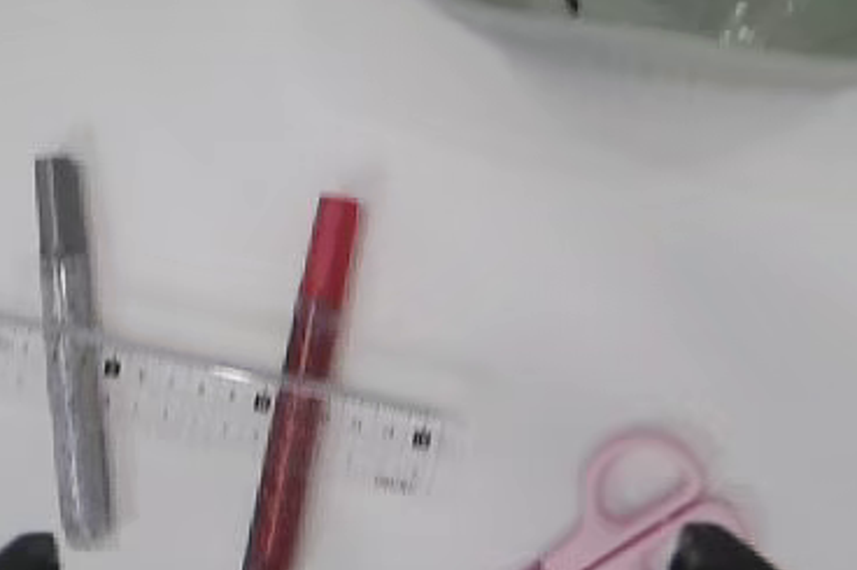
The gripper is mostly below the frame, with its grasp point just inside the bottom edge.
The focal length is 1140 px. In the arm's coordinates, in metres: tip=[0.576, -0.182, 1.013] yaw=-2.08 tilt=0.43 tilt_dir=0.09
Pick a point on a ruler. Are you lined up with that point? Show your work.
Ruler: pixel (189, 399)
Spot straight below the gripper: (534, 353)
Gap right in the picture ≈ -0.104 m
Gap up in the picture ≈ -0.015 m
Picture right, in the arm's axes = (cos(yaw), sin(yaw)) = (cos(-2.08), sin(-2.08)) = (-0.487, -0.873)
Picture up, in the arm's axes = (-sin(yaw), cos(yaw)) = (0.873, -0.487)
Move = gap right · picture right + gap up · picture up = -0.104 · (-0.487, -0.873) + (-0.015) · (0.873, -0.487) = (0.038, 0.098) m
Target = tip + move = (0.576, -0.182) + (0.038, 0.098) = (0.614, -0.084) m
Distance to move = √(0.038² + 0.098²) = 0.105 m
Lined up (within 0.02 m)? 0.105 ≥ 0.02, so no
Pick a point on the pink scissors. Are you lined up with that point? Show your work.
Pink scissors: pixel (620, 550)
Spot straight below the gripper: (534, 353)
Gap right in the picture ≈ 0.027 m
Gap up in the picture ≈ -0.056 m
Picture right, in the arm's axes = (cos(yaw), sin(yaw)) = (cos(-2.08), sin(-2.08)) = (-0.487, -0.873)
Picture up, in the arm's axes = (-sin(yaw), cos(yaw)) = (0.873, -0.487)
Move = gap right · picture right + gap up · picture up = 0.027 · (-0.487, -0.873) + (-0.056) · (0.873, -0.487) = (-0.062, 0.004) m
Target = tip + move = (0.576, -0.182) + (-0.062, 0.004) = (0.514, -0.178) m
Distance to move = √((-0.062)² + 0.004²) = 0.062 m
Lined up (within 0.02 m)? 0.062 ≥ 0.02, so no
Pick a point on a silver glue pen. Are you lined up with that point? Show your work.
Silver glue pen: pixel (80, 459)
Spot straight below the gripper: (534, 353)
Gap right in the picture ≈ -0.140 m
Gap up in the picture ≈ -0.036 m
Picture right, in the arm's axes = (cos(yaw), sin(yaw)) = (cos(-2.08), sin(-2.08)) = (-0.487, -0.873)
Picture up, in the arm's axes = (-sin(yaw), cos(yaw)) = (0.873, -0.487)
Move = gap right · picture right + gap up · picture up = -0.140 · (-0.487, -0.873) + (-0.036) · (0.873, -0.487) = (0.037, 0.140) m
Target = tip + move = (0.576, -0.182) + (0.037, 0.140) = (0.613, -0.042) m
Distance to move = √(0.037² + 0.140²) = 0.145 m
Lined up (within 0.02 m)? 0.145 ≥ 0.02, so no
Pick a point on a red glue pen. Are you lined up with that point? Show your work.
Red glue pen: pixel (334, 231)
Spot straight below the gripper: (534, 353)
Gap right in the picture ≈ -0.059 m
Gap up in the picture ≈ 0.036 m
Picture right, in the arm's axes = (cos(yaw), sin(yaw)) = (cos(-2.08), sin(-2.08)) = (-0.487, -0.873)
Picture up, in the arm's axes = (-sin(yaw), cos(yaw)) = (0.873, -0.487)
Move = gap right · picture right + gap up · picture up = -0.059 · (-0.487, -0.873) + 0.036 · (0.873, -0.487) = (0.060, 0.034) m
Target = tip + move = (0.576, -0.182) + (0.060, 0.034) = (0.636, -0.148) m
Distance to move = √(0.060² + 0.034²) = 0.069 m
Lined up (within 0.02 m)? 0.069 ≥ 0.02, so no
